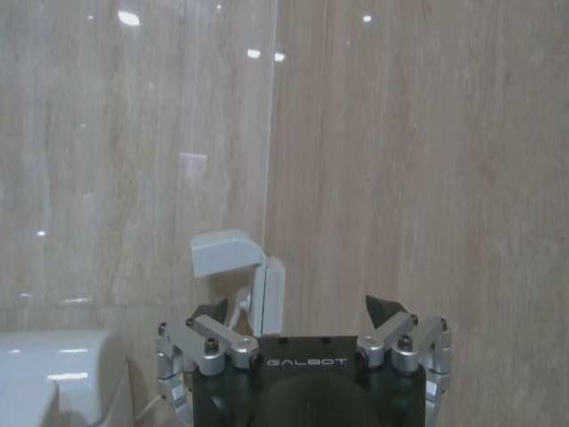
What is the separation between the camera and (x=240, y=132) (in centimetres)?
62.7

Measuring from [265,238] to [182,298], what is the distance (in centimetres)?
19.1

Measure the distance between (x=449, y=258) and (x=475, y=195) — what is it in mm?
39

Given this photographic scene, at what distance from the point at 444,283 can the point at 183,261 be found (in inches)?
19.33

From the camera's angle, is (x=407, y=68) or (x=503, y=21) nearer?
(x=503, y=21)

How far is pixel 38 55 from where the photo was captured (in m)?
0.51

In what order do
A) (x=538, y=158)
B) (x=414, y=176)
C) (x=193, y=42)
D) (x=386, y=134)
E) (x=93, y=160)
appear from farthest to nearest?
(x=193, y=42)
(x=93, y=160)
(x=386, y=134)
(x=414, y=176)
(x=538, y=158)

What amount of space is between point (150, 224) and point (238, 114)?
0.818 feet

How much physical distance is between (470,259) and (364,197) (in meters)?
0.13

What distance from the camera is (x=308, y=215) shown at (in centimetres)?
45.2

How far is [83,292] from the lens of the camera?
0.52 metres

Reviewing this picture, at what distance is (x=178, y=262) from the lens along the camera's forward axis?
1.898ft

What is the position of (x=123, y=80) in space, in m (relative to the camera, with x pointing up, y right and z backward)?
(0.198, -0.315, -0.551)

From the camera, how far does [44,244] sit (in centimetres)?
50.5

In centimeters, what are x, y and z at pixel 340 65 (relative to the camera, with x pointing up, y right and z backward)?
(15.8, 7.4, -39.7)

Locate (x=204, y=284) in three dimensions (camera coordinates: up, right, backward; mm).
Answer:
(-103, -170, -598)

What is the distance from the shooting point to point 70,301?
51.7 centimetres

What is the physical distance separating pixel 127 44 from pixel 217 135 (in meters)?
0.21

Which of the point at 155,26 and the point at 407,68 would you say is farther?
the point at 155,26

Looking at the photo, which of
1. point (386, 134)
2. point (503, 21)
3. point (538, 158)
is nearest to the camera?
point (538, 158)

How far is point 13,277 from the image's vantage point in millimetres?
490

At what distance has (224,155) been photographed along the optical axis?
61.5 cm
